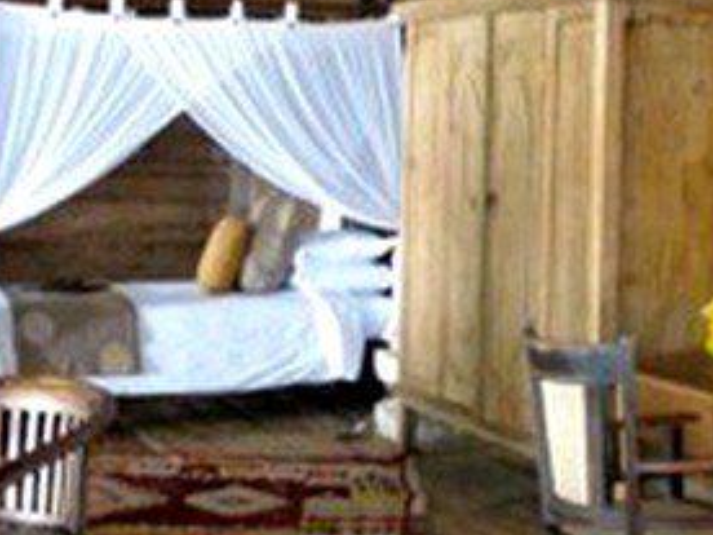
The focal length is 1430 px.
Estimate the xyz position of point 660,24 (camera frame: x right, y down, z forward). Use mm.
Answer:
(979, -783, 4565)

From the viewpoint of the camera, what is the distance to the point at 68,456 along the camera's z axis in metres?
2.99

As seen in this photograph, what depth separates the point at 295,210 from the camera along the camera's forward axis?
22.7 ft

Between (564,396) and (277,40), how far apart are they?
3.86 meters

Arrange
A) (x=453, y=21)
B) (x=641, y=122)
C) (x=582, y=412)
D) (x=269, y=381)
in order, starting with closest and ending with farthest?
(x=582, y=412) → (x=641, y=122) → (x=453, y=21) → (x=269, y=381)

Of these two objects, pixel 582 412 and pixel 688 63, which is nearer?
pixel 582 412

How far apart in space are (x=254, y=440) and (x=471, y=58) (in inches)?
76.8

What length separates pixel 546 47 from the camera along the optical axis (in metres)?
4.85

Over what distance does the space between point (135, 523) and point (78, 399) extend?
72.1 inches

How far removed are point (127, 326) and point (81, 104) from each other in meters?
1.02

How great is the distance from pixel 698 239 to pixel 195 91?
8.90 feet

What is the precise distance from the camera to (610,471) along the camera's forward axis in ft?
10.7

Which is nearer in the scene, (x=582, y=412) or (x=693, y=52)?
(x=582, y=412)

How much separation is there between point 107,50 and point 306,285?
4.56 feet

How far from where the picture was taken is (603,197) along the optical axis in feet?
14.9

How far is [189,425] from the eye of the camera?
6522 mm

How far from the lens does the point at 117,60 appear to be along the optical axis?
21.1 ft

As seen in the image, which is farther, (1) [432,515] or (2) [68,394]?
(1) [432,515]

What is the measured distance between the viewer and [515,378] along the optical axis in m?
5.10

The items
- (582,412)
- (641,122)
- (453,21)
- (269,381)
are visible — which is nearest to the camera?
(582,412)

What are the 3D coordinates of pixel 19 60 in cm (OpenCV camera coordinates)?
(-145, -89, 627)

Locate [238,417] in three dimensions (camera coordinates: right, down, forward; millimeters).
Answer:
(-540, 693, 6690)

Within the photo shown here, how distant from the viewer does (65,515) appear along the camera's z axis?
10.2 ft
